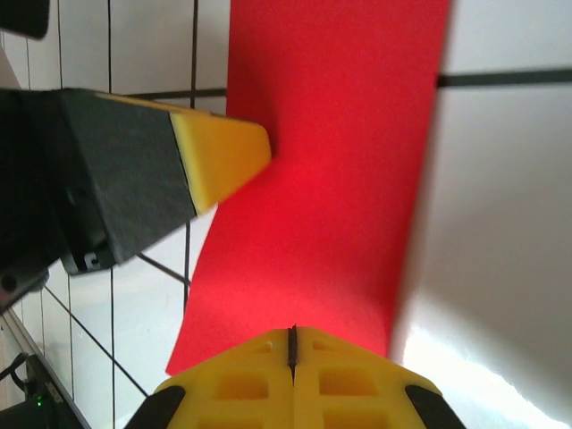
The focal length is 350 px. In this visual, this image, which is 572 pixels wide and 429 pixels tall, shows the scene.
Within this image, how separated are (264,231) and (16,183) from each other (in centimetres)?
8.7

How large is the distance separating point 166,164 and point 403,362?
101mm

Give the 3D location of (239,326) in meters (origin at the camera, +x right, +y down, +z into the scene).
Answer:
(-0.022, 0.052, 0.169)

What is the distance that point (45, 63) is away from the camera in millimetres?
326

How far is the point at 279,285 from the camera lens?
14.9 cm

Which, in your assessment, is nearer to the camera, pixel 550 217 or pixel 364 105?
pixel 550 217

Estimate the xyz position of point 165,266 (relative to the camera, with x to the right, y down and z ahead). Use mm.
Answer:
(-72, 29, 211)

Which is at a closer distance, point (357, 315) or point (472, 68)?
point (472, 68)

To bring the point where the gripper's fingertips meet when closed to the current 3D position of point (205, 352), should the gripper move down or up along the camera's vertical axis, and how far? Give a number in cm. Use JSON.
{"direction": "down", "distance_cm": 3.8}

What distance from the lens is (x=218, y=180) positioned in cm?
12.3

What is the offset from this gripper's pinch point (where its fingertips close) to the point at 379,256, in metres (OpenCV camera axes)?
(0.029, -0.022, 0.024)

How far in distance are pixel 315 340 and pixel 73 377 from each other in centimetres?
38.2

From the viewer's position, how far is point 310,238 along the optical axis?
0.445ft

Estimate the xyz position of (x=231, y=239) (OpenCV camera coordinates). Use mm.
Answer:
(-26, 10, 166)

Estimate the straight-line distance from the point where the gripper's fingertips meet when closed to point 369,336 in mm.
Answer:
40

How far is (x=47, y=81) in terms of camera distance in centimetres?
32.5

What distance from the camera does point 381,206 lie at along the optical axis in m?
0.115

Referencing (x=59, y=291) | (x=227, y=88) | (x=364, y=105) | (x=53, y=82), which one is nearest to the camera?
(x=364, y=105)

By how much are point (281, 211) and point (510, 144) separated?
83 millimetres

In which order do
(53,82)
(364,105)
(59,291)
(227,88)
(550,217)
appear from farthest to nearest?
(59,291) → (53,82) → (227,88) → (364,105) → (550,217)

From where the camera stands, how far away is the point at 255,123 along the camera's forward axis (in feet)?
0.446

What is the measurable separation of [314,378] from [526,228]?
0.216 feet

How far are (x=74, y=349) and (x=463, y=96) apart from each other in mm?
396

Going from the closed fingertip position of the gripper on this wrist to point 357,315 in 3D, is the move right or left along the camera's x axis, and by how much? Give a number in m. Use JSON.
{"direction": "right", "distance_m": 0.023}

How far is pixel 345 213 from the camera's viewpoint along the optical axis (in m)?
0.125

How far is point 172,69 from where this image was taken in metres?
0.186

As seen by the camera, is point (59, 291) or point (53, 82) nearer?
point (53, 82)
